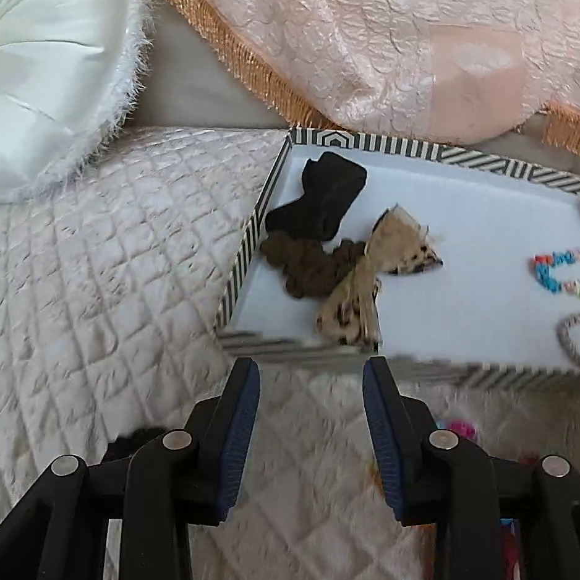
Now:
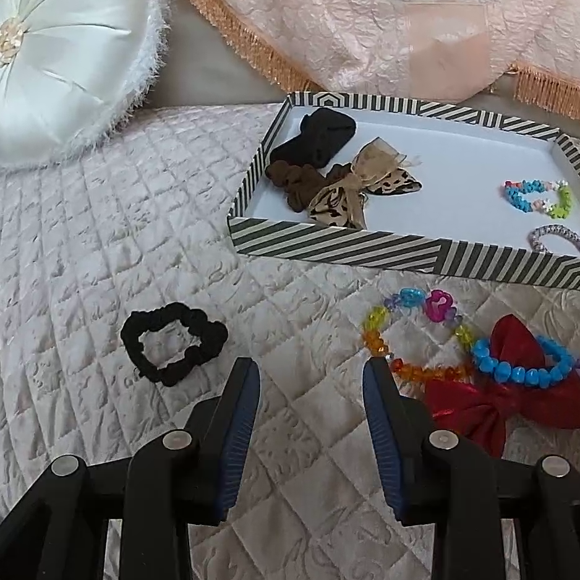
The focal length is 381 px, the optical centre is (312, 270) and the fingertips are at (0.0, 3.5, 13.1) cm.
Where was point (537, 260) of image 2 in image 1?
[570, 376]
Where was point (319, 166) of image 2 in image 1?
[325, 240]
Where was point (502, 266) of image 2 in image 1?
[530, 381]
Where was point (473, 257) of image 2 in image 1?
[501, 377]
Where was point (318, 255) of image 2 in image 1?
[322, 367]
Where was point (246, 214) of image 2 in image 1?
[236, 308]
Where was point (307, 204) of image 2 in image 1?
[309, 296]
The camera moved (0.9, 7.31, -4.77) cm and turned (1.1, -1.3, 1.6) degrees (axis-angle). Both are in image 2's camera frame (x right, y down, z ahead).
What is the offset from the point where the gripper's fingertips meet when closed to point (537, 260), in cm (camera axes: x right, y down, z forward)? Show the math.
Match in image 1: (570, 376)
Lens distortion: too large to triangulate
Estimated depth ≈ 23.5 cm
Right of the camera ≈ 15.8 cm
Down from the camera ≈ -0.8 cm
Offset = (right, down, depth) - fingertips = (15.8, -0.8, 23.5) - (0.0, 3.5, 13.1) = (15.8, -4.3, 10.4) cm
Is that point where the fingertips would close? no
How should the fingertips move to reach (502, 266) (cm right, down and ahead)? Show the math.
Match in image 1: (530, 381)
Lens distortion: too large to triangulate
Estimated depth ≈ 24.7 cm
Right of the camera ≈ 13.5 cm
Down from the camera ≈ -0.3 cm
Offset = (right, down, depth) - fingertips = (13.5, -0.3, 24.7) - (0.0, 3.5, 13.1) = (13.5, -3.8, 11.6) cm
Is that point where the fingertips would close? no
